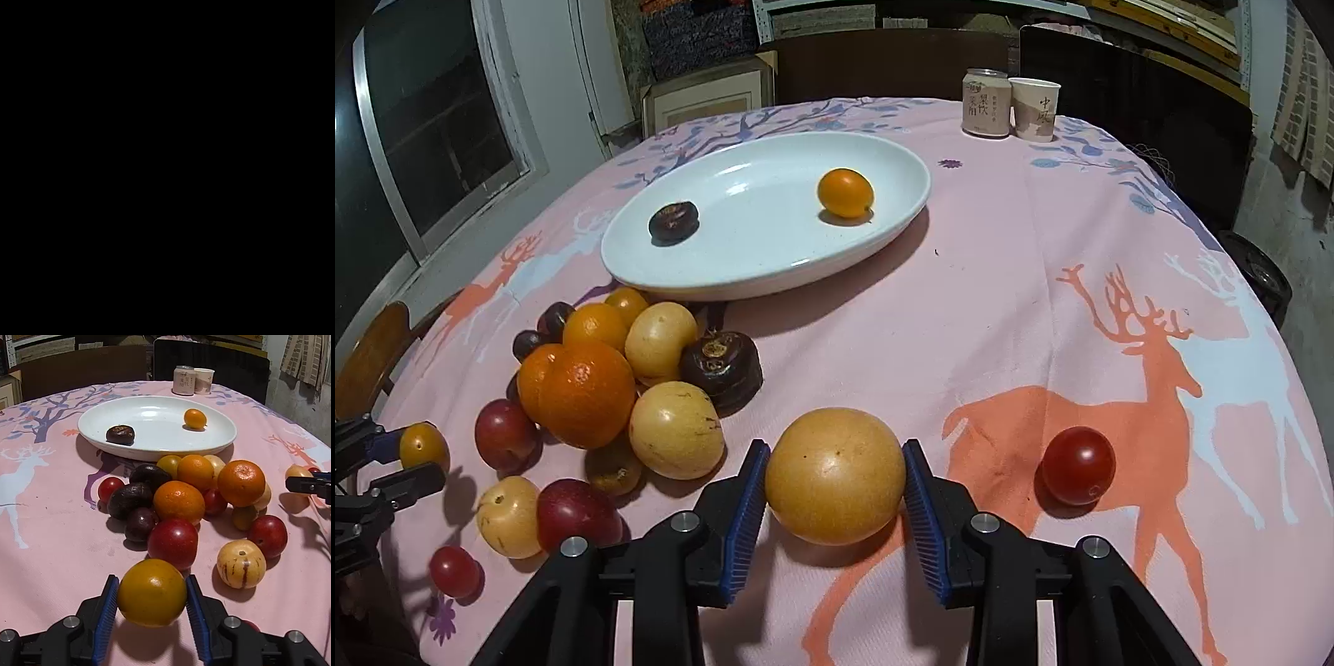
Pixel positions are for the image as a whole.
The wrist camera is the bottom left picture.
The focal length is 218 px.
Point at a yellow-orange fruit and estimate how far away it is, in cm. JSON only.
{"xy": [152, 592], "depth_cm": 9.8}
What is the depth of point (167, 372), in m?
1.15
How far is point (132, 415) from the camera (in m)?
0.38
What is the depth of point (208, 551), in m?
0.19
